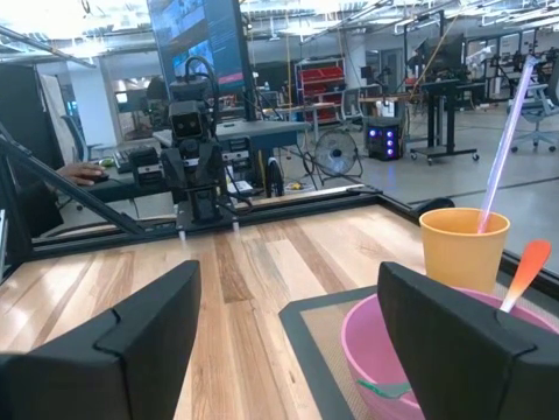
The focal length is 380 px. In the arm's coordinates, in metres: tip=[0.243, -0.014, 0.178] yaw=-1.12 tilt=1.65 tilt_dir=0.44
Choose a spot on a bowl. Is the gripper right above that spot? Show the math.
Bowl: at (372, 356)
Going straight down, the gripper lands: below the picture
Error right in the picture ≈ 0.069 m
Error up in the picture ≈ 0.170 m
Picture right, in the arm's axes = (cos(yaw), sin(yaw)) = (cos(-1.12), sin(-1.12)) = (0.436, -0.900)
Picture up, in the arm's axes = (-sin(yaw), cos(yaw)) = (0.900, 0.436)
Move = error right × picture right + error up × picture up = 0.069 × (0.436, -0.900) + 0.170 × (0.900, 0.436) = (0.183, 0.012) m
Target = tip + move = (0.243, -0.014) + (0.183, 0.012) = (0.426, -0.002) m
Length of the move = √(0.183² + 0.012²) = 0.183 m
Lined up (within 0.02 m)? 0.183 ≥ 0.02, so no
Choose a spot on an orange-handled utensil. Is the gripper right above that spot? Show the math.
Orange-handled utensil: at (537, 251)
Going straight down, the gripper lands: below the picture
Error right in the picture ≈ 0.216 m
Error up in the picture ≈ 0.194 m
Picture right, in the arm's axes = (cos(yaw), sin(yaw)) = (cos(-1.12), sin(-1.12)) = (0.436, -0.900)
Picture up, in the arm's axes = (-sin(yaw), cos(yaw)) = (0.900, 0.436)
Move = error right × picture right + error up × picture up = 0.216 × (0.436, -0.900) + 0.194 × (0.900, 0.436) = (0.269, -0.110) m
Target = tip + move = (0.243, -0.014) + (0.269, -0.110) = (0.512, -0.124) m
Length of the move = √(0.269² + (-0.110)²) = 0.291 m
Lined up (within 0.02 m)? 0.291 ≥ 0.02, so no
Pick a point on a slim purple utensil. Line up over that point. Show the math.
Slim purple utensil: at (503, 147)
Going straight down, the gripper lands: below the picture
Error right in the picture ≈ 0.244 m
Error up in the picture ≈ 0.294 m
Picture right, in the arm's axes = (cos(yaw), sin(yaw)) = (cos(-1.12), sin(-1.12)) = (0.436, -0.900)
Picture up, in the arm's axes = (-sin(yaw), cos(yaw)) = (0.900, 0.436)
Move = error right × picture right + error up × picture up = 0.244 × (0.436, -0.900) + 0.294 × (0.900, 0.436) = (0.371, -0.091) m
Target = tip + move = (0.243, -0.014) + (0.371, -0.091) = (0.614, -0.105) m
Length of the move = √(0.371² + (-0.091)²) = 0.382 m
Lined up to begin with (within 0.02 m)? 0.382 ≥ 0.02, so no
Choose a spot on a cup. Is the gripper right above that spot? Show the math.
Cup: at (461, 251)
Going straight down, the gripper lands: below the picture
Error right in the picture ≈ 0.177 m
Error up in the picture ≈ 0.240 m
Picture right, in the arm's axes = (cos(yaw), sin(yaw)) = (cos(-1.12), sin(-1.12)) = (0.436, -0.900)
Picture up, in the arm's axes = (-sin(yaw), cos(yaw)) = (0.900, 0.436)
Move = error right × picture right + error up × picture up = 0.177 × (0.436, -0.900) + 0.240 × (0.900, 0.436) = (0.293, -0.055) m
Target = tip + move = (0.243, -0.014) + (0.293, -0.055) = (0.536, -0.069) m
Length of the move = √(0.293² + (-0.055)²) = 0.298 m
Lined up (within 0.02 m)? 0.298 ≥ 0.02, so no
